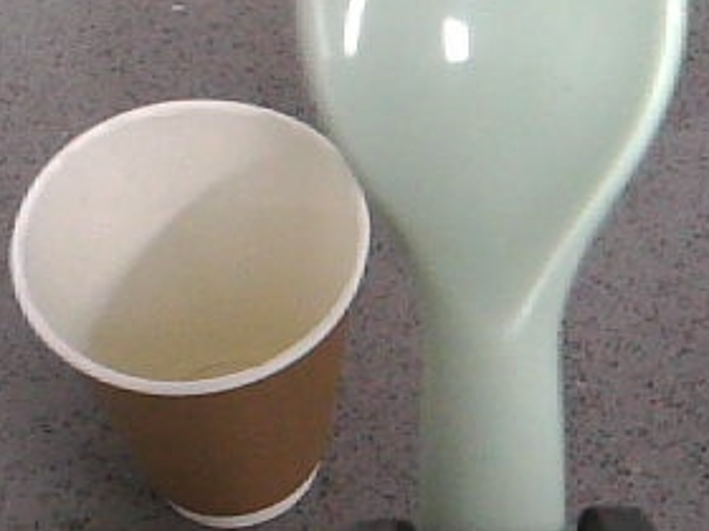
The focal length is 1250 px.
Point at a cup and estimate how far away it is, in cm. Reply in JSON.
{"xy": [193, 236], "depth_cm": 36.4}
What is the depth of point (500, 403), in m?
0.12
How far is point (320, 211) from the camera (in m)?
0.34
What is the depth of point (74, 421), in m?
0.42
